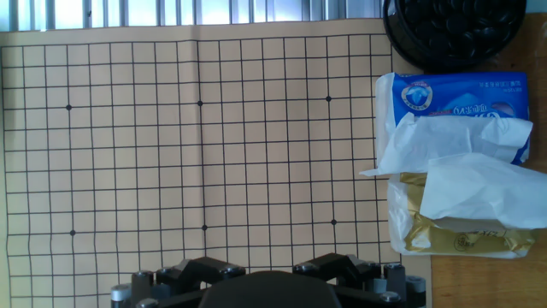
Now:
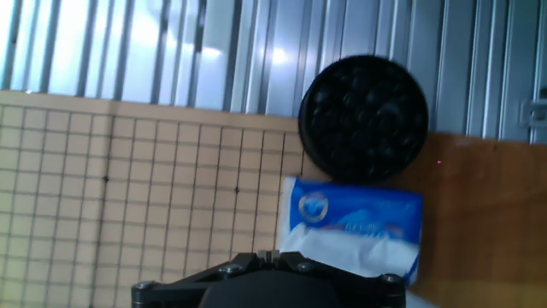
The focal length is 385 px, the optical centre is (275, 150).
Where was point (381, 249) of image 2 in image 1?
[492, 129]
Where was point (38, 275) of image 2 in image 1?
[148, 205]
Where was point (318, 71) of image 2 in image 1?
out of view
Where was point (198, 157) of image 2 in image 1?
[286, 70]
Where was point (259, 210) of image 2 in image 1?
[354, 116]
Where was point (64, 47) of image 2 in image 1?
out of view
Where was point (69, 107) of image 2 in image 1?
[152, 38]
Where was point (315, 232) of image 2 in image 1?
[424, 118]
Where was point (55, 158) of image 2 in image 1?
[146, 89]
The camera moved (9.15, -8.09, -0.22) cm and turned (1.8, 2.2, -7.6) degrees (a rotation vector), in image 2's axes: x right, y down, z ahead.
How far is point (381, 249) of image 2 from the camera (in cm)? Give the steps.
Same point in image 1: (492, 129)
Lens distortion: small
With the camera's turn undone = (492, 129) rotated by (-1.8, -2.2, 7.6) degrees = (473, 169)
Parallax in x = 473 - 381 = 92 px
Pixels from centre = 473 - 275 = 198 px
Depth = (focal length × move right - pixels from centre × move ahead) / parallax = (385 × 9.15 - 198 × (-0.22)) / 92 = (3522.75 - (-43.56)) / 92 = 3566.31 / 92 = 38.8 cm
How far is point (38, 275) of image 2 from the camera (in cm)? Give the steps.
Same point in image 1: (148, 205)
Lens distortion: small
With the camera's turn undone = (148, 205) rotated by (-1.8, -2.2, 7.6) degrees = (124, 200)
Parallax in x = 124 - 38 = 86 px
Pixels from centre = 124 - 275 = -151 px
Depth = (focal length × move right - pixels from centre × move ahead) / parallax = (385 × 9.15 - (-151) × (-0.22)) / 86 = (3522.75 - 33.22) / 86 = 3489.53 / 86 = 40.6 cm
